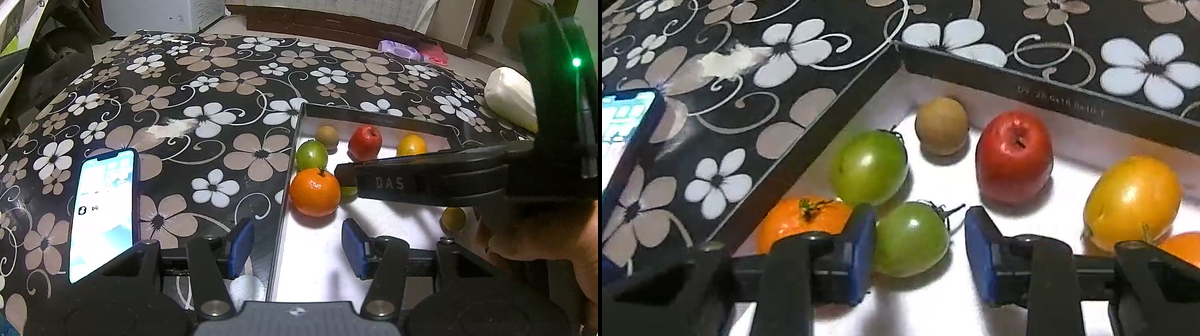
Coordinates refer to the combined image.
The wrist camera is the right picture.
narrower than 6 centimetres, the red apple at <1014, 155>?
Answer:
yes
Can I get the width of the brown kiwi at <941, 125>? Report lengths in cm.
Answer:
2.4 centimetres
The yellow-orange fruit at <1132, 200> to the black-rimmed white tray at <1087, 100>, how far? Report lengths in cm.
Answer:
4.4 centimetres
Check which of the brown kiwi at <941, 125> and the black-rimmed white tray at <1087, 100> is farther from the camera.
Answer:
the brown kiwi
